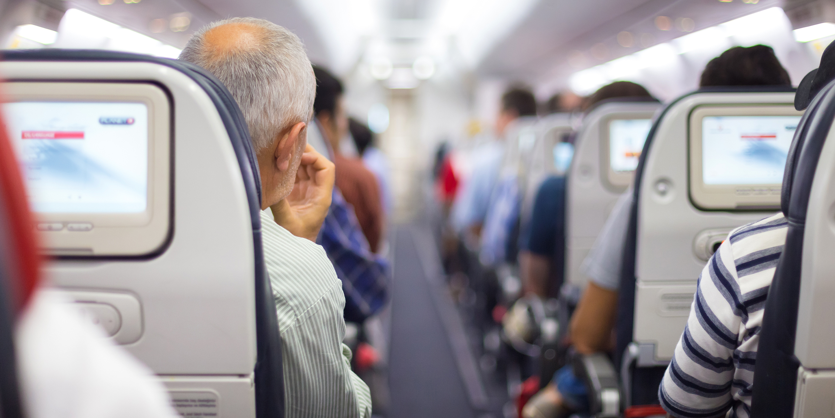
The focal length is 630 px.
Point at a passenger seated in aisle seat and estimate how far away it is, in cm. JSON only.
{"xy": [554, 215], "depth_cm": 166.9}
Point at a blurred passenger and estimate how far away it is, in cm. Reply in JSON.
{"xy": [346, 224], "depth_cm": 135.3}
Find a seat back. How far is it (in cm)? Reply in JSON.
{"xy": [691, 213], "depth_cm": 106.4}
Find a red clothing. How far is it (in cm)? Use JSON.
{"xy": [362, 196], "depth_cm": 180.0}
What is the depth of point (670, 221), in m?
1.07
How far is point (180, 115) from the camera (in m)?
0.72
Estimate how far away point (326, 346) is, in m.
0.85
